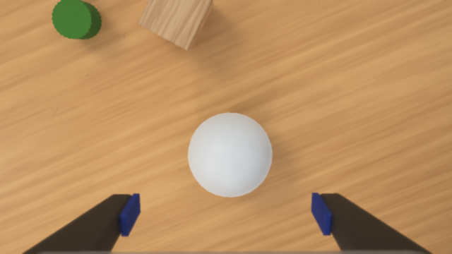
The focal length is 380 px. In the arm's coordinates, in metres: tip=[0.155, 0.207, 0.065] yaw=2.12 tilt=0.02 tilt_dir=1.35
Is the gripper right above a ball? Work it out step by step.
Ball: pixel (229, 154)
Spot straight below the gripper: (223, 130)
Gap right in the picture ≈ 0.004 m
Gap up in the picture ≈ -0.013 m
Picture right, in the arm's axes = (cos(yaw), sin(yaw)) = (cos(2.12), sin(2.12)) = (-0.522, 0.853)
Picture up, in the arm's axes = (-sin(yaw), cos(yaw)) = (-0.853, -0.522)
Move = gap right · picture right + gap up · picture up = 0.004 · (-0.522, 0.853) + (-0.013) · (-0.853, -0.522) = (0.009, 0.010) m
Goal = tip + move = (0.155, 0.207) + (0.009, 0.010) = (0.164, 0.217) m
Distance to move = √(0.009² + 0.010²) = 0.013 m
Lined up (within 0.02 m)? 0.013 < 0.02, so yes
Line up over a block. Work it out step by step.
Block: pixel (176, 20)
Spot straight below the gripper: (223, 130)
Gap right in the picture ≈ -0.028 m
Gap up in the picture ≈ 0.066 m
Picture right, in the arm's axes = (cos(yaw), sin(yaw)) = (cos(2.12), sin(2.12)) = (-0.522, 0.853)
Picture up, in the arm's axes = (-sin(yaw), cos(yaw)) = (-0.853, -0.522)
Move = gap right · picture right + gap up · picture up = -0.028 · (-0.522, 0.853) + 0.066 · (-0.853, -0.522) = (-0.042, -0.058) m
Goal = tip + move = (0.155, 0.207) + (-0.042, -0.058) = (0.113, 0.149) m
Distance to move = √((-0.042)² + (-0.058)²) = 0.072 m
Lined up already (within 0.02 m)? 0.072 ≥ 0.02, so no
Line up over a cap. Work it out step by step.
Cap: pixel (76, 19)
Spot straight below the gripper: (223, 130)
Gap right in the picture ≈ -0.093 m
Gap up in the picture ≈ 0.067 m
Picture right, in the arm's axes = (cos(yaw), sin(yaw)) = (cos(2.12), sin(2.12)) = (-0.522, 0.853)
Picture up, in the arm's axes = (-sin(yaw), cos(yaw)) = (-0.853, -0.522)
Move = gap right · picture right + gap up · picture up = -0.093 · (-0.522, 0.853) + 0.067 · (-0.853, -0.522) = (-0.009, -0.114) m
Goal = tip + move = (0.155, 0.207) + (-0.009, -0.114) = (0.146, 0.093) m
Distance to move = √((-0.009)² + (-0.114)²) = 0.114 m
Lined up already (within 0.02 m)? 0.114 ≥ 0.02, so no
